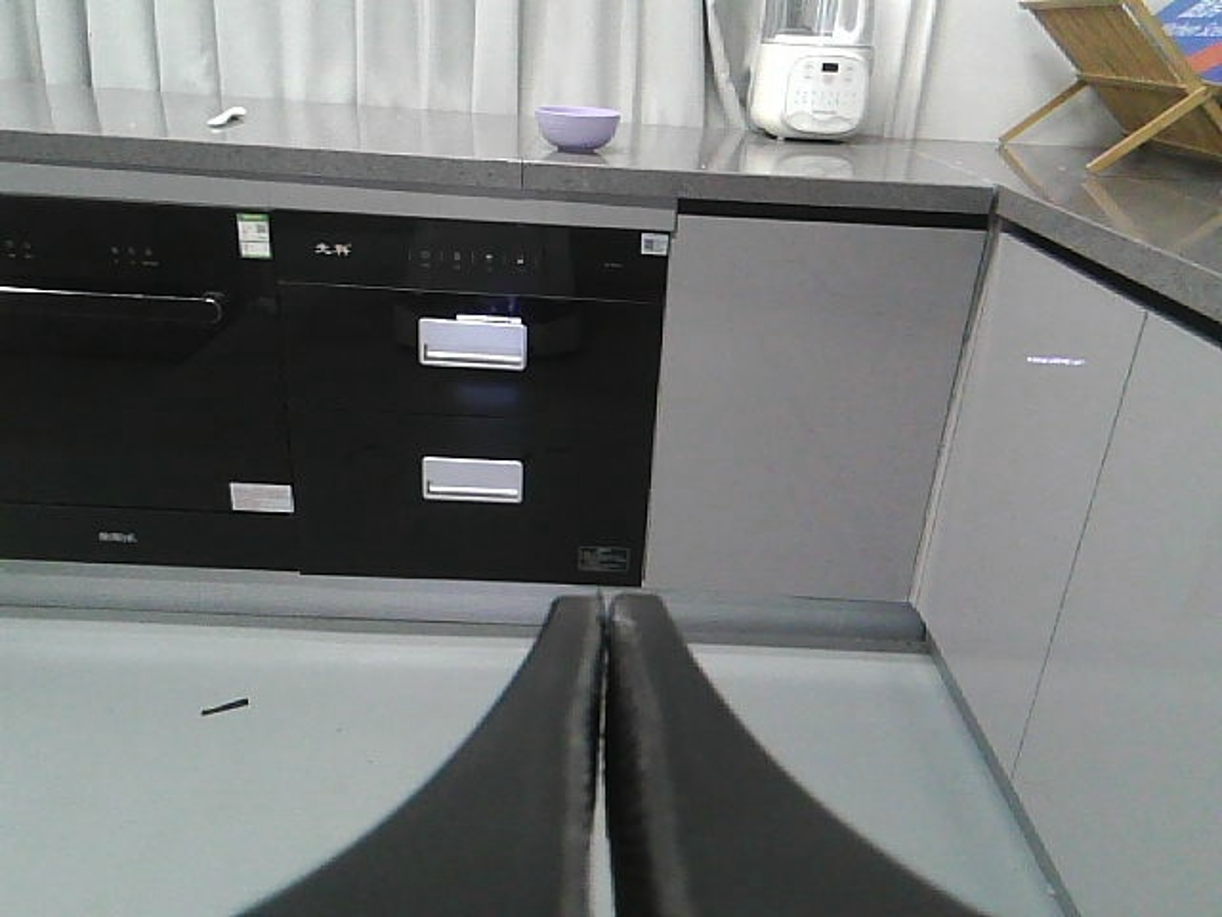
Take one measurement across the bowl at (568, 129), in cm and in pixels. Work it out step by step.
Real size ≈ 11.7 cm
Endpoints: (538, 128), (616, 132)
Apparent size = √((616 − 538)² + (132 − 128)²) = 78 px
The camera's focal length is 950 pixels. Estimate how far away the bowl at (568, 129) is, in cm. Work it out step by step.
Depth = focal length × real size ÷ apparent size = 950 × 11.7 ÷ 78 = 142.5 cm
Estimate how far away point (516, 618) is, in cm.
167.2
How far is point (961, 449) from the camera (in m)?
1.470
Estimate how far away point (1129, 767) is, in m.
0.975
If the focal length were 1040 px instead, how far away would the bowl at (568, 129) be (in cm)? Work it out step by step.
Depth = focal length × real size ÷ apparent size = 1040 × 11.7 ÷ 78 = 156.0 cm
